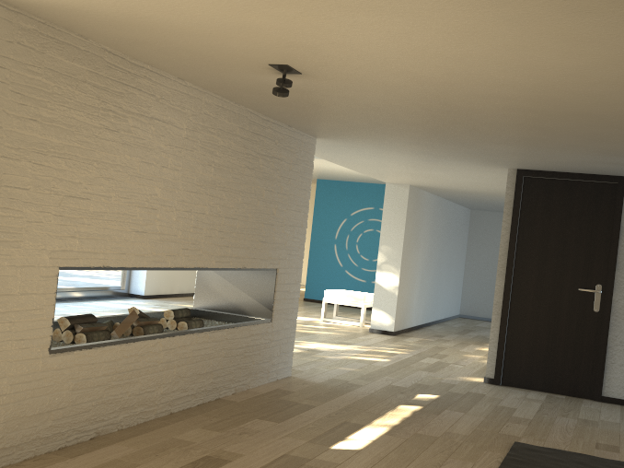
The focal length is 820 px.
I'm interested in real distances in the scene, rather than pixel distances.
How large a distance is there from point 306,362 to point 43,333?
13.1 ft

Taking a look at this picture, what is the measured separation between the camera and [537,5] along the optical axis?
2.61 metres

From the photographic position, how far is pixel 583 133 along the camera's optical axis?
4982 millimetres

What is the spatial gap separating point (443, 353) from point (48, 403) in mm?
6088

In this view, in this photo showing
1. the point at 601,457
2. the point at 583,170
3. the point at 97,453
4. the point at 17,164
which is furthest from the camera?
the point at 583,170

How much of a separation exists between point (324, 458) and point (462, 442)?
1.10 metres

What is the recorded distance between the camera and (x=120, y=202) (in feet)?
13.8

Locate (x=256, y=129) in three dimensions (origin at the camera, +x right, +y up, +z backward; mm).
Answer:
(-381, 715, -5606)

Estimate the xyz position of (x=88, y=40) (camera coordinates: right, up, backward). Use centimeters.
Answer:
(-104, 90, -383)

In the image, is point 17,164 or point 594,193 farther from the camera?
point 594,193

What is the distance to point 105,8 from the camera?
325cm

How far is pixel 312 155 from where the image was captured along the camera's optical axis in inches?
261

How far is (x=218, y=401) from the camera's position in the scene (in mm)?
5392

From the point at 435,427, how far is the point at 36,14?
3.45 m

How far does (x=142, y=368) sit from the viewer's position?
454cm

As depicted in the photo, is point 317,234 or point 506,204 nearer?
point 506,204

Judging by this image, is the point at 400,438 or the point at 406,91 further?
the point at 400,438

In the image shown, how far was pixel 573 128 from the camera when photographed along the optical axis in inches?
191

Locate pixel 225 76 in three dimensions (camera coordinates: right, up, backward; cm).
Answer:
(-46, 84, -442)

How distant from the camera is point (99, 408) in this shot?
4.20 m

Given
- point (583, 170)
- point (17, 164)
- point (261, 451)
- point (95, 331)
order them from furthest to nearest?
point (583, 170) > point (95, 331) > point (261, 451) > point (17, 164)

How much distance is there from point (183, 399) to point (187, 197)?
1250mm

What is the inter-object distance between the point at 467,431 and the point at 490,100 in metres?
2.21
